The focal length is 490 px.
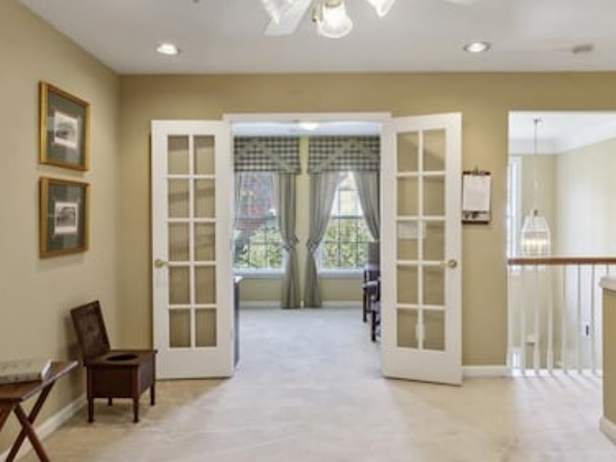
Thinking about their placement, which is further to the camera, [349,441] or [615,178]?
[615,178]

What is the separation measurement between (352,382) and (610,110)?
2981 millimetres

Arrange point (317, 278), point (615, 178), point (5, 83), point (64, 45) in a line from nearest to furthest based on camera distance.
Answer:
point (5, 83) → point (64, 45) → point (615, 178) → point (317, 278)

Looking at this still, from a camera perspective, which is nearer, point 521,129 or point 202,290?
point 202,290

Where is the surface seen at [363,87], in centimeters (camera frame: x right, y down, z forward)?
(45, -115, 399)

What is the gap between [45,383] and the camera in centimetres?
208

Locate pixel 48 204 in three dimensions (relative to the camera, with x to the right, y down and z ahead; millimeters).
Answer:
(-1533, -155, 2924)

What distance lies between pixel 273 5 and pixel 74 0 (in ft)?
4.61

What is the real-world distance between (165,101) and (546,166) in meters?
6.03

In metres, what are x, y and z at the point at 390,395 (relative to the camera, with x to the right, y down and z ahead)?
(0.59, 1.17, 3.54)

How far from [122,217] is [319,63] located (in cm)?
198

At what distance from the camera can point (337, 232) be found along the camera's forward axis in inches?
289

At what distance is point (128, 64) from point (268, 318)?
364cm

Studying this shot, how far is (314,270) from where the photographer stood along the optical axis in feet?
23.2

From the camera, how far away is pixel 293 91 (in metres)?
3.99

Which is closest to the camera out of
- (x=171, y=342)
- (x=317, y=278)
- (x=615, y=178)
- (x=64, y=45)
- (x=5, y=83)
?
(x=5, y=83)

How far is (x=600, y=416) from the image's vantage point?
10.2 ft

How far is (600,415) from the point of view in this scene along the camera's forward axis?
3.16 meters

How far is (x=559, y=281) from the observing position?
710cm

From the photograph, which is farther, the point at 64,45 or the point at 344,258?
the point at 344,258

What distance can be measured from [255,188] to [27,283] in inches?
183

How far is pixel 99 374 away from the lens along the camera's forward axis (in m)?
3.09

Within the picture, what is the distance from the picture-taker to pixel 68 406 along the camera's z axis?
322 cm
